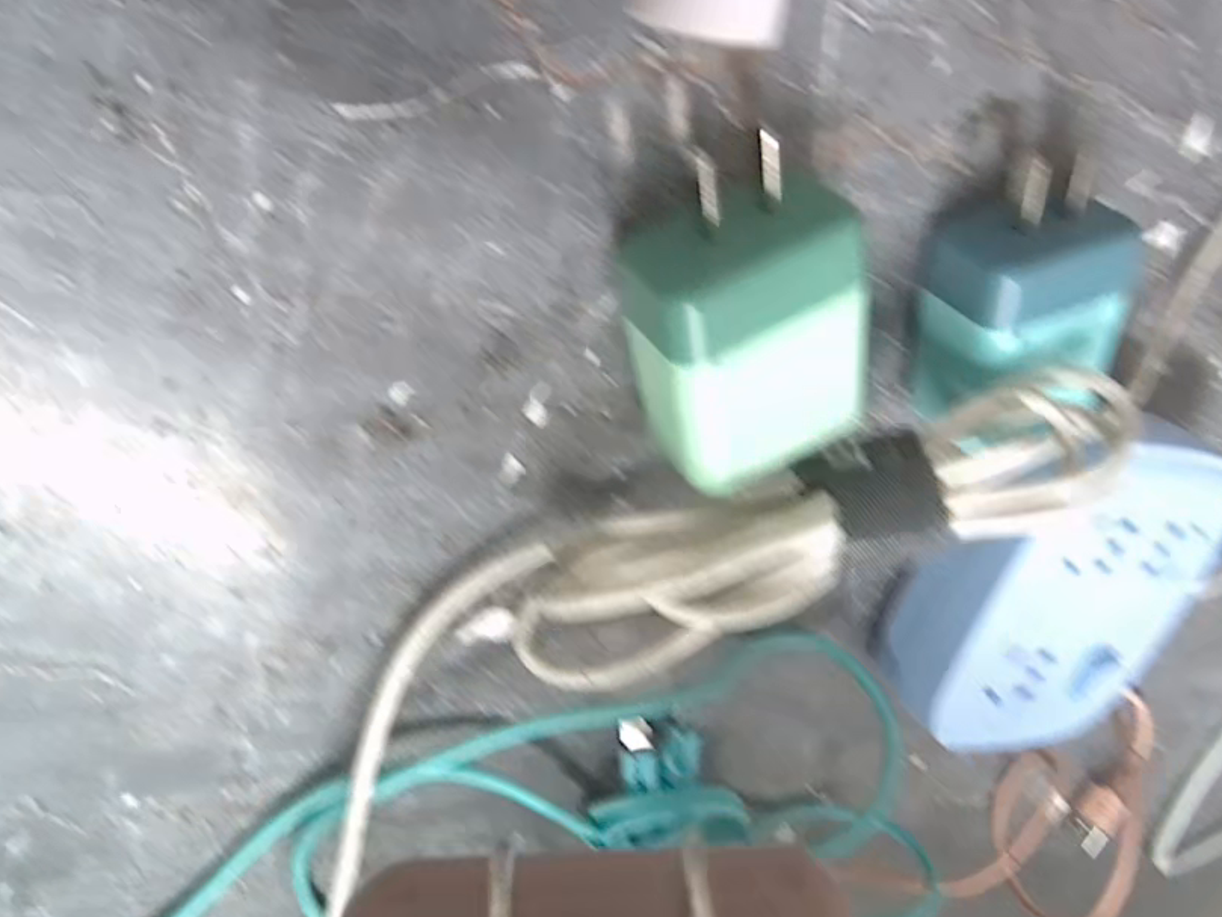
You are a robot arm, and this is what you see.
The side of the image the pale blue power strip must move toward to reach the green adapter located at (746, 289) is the left.
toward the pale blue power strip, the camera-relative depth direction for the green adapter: farther
